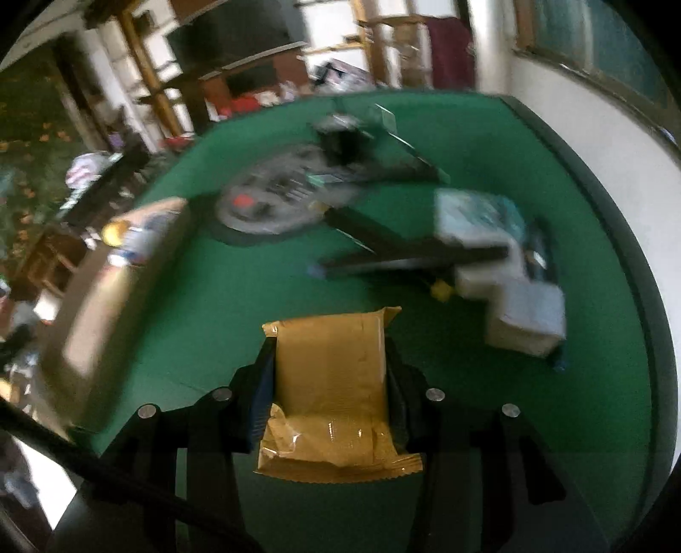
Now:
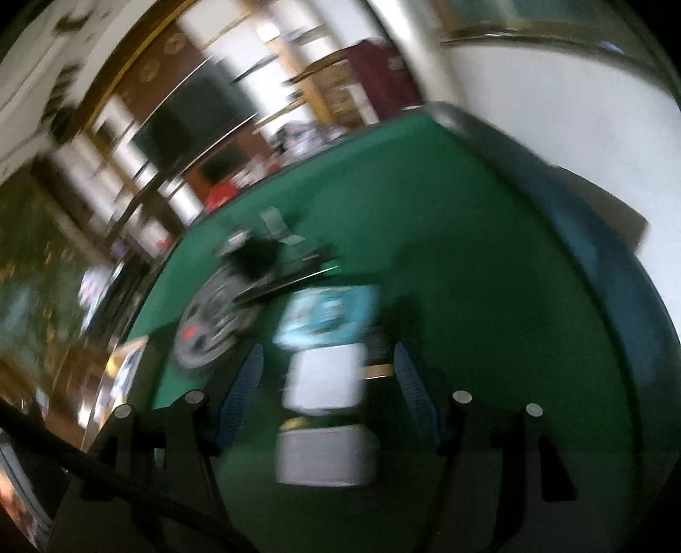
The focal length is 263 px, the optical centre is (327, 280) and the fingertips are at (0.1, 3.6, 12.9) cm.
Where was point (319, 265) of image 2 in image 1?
[435, 168]
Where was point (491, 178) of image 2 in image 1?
[559, 167]
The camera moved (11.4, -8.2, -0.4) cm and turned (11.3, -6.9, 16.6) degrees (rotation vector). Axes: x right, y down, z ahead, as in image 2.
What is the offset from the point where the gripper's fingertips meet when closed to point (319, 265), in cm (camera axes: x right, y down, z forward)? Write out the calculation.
In image 1: (435, 168)
Lens distortion: large, but it mostly cancels out here
Corrected for the turn = (435, 168) rotated by (-11.3, 6.9, -16.6) degrees = (435, 191)
Disparity in x = 435 - 319 = 116 px
Pixels from centre = 435 - 327 = 108 px
Depth = (focal length * move right - pixels from centre * move ahead) / disparity = (263 * 11.4 - 108 * (-0.4)) / 116 = (2998.2 - (-43.2)) / 116 = 3041.4 / 116 = 26.2 cm
Right of the camera = (x - centre x) * depth / focal length = (319 - 327) * 26.2 / 263 = -0.8 cm
Down from the camera = (y - centre y) * depth / focal length = (265 - 280) * 26.2 / 263 = -1.5 cm
From the fingertips = (right, down, depth) - fingertips = (-0.8, -1.5, 26.2) - (0.1, 3.6, 12.9) = (-0.9, -5.1, 13.3) cm
If I closed now, would that point be between the fingertips? no
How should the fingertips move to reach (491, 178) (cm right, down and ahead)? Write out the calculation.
In image 1: (559, 167)
Lens distortion: too large to triangulate
Depth ~ 22.3 cm
Right of the camera ~ 17.4 cm
Down from the camera ~ -10.8 cm
From the fingertips = (right, down, depth) - fingertips = (17.4, -10.8, 22.3) - (0.1, 3.6, 12.9) = (17.3, -14.4, 9.4) cm
If I closed now, would that point be between the fingertips? no
